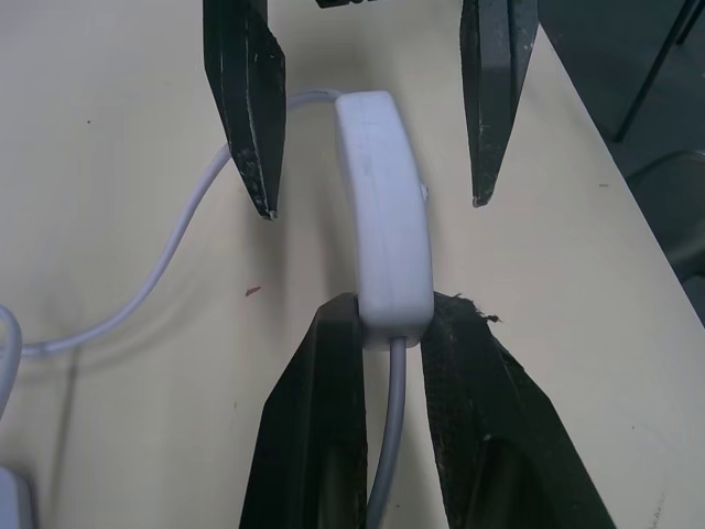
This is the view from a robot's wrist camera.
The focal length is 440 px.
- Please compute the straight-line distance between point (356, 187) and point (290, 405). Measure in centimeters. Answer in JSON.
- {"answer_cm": 4}
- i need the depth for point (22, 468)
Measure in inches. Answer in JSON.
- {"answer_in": 6}
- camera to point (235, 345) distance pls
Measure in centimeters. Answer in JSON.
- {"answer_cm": 17}
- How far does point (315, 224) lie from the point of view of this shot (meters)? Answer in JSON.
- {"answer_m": 0.20}
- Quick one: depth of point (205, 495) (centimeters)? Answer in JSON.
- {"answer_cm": 14}
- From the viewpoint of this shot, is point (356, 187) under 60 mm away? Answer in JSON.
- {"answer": false}
